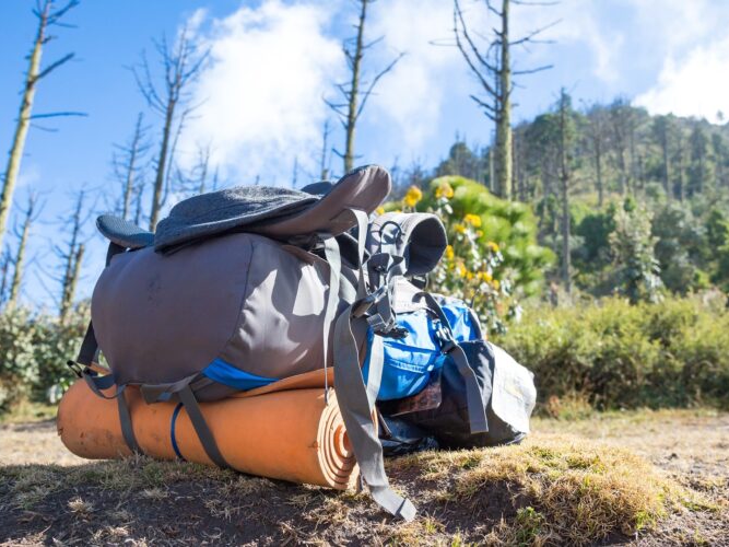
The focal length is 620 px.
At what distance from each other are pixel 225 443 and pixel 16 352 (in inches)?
330

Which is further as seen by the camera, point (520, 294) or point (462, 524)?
point (520, 294)

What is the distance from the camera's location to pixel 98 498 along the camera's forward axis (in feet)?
6.62

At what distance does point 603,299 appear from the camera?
8.73 meters

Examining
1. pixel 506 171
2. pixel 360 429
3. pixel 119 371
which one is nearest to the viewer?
pixel 360 429

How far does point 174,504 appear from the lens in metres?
1.95

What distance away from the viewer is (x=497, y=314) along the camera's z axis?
23.4ft

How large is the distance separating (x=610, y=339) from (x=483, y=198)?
4.36m

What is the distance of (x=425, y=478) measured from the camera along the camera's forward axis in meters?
2.13

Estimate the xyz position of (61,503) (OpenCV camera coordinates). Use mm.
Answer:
(-947, 722, 2012)

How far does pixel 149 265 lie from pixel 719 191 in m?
49.5

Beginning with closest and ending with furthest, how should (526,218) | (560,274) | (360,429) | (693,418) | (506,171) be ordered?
(360,429)
(693,418)
(506,171)
(526,218)
(560,274)

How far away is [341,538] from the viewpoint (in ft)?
5.96

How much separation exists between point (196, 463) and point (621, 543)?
4.56 feet

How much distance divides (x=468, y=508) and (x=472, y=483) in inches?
3.3

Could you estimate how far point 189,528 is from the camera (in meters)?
1.86

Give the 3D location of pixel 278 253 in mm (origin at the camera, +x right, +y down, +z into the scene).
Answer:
(-273, -64, 1999)

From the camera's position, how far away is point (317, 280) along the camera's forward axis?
2072 millimetres

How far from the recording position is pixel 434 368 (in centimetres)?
239

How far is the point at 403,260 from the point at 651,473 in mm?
1169

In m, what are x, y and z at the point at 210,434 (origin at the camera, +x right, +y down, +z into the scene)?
(-0.49, 0.52, 2.04)

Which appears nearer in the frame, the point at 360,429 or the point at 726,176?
the point at 360,429

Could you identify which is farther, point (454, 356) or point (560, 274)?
point (560, 274)
